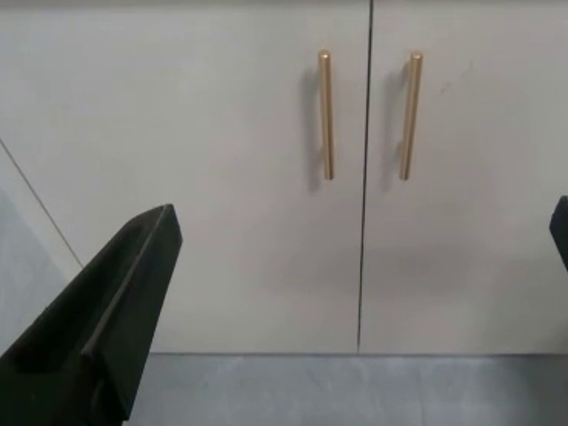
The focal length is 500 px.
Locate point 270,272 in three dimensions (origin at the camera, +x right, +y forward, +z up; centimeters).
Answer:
(-1.8, 69.1, -8.3)

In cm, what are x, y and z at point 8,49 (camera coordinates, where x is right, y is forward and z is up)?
(-23.6, 46.2, 14.0)

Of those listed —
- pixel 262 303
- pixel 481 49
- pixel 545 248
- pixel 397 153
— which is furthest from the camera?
pixel 262 303

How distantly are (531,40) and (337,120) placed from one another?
188 millimetres

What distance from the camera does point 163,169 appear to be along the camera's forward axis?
1.833 feet

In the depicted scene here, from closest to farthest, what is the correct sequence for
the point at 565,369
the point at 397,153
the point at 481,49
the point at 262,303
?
the point at 481,49
the point at 397,153
the point at 262,303
the point at 565,369

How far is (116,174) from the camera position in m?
0.565

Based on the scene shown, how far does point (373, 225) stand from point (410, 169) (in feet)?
0.319

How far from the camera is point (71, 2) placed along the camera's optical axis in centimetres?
42.7

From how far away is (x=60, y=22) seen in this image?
441 millimetres

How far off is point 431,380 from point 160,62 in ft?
2.447

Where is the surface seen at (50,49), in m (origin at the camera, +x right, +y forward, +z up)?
(-0.200, 0.459, 0.140)

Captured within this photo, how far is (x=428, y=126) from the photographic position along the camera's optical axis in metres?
0.501

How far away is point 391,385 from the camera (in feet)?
3.000

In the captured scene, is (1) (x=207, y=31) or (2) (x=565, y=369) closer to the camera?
(1) (x=207, y=31)

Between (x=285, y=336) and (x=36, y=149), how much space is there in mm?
462

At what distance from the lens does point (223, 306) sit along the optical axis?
0.756 meters

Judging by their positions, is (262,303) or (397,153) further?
(262,303)

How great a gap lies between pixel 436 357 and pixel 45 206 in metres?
0.723

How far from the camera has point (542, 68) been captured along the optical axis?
0.444 m

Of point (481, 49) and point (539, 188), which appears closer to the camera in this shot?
point (481, 49)

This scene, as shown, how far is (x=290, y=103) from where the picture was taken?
19.26 inches

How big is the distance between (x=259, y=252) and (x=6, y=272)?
0.298 meters
